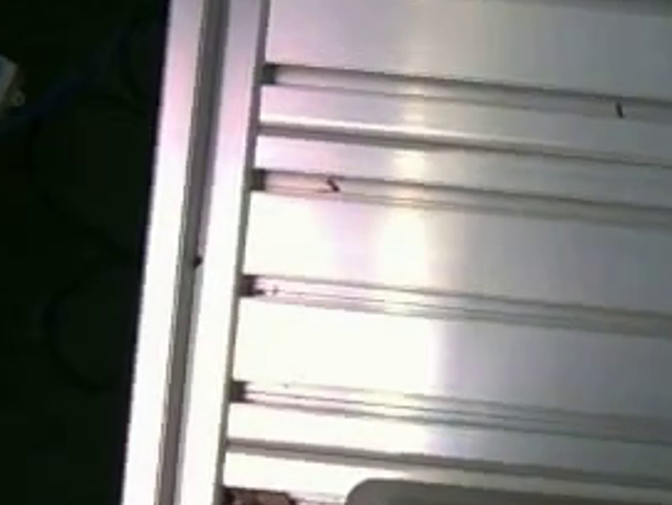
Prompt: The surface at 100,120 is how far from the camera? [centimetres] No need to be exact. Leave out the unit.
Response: 129

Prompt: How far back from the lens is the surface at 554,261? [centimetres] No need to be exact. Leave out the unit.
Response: 36

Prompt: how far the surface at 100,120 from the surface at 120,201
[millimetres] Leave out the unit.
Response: 102

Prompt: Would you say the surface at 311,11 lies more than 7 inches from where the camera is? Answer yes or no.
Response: Yes

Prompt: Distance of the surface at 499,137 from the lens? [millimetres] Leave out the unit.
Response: 371

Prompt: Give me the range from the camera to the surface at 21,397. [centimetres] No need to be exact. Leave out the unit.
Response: 126

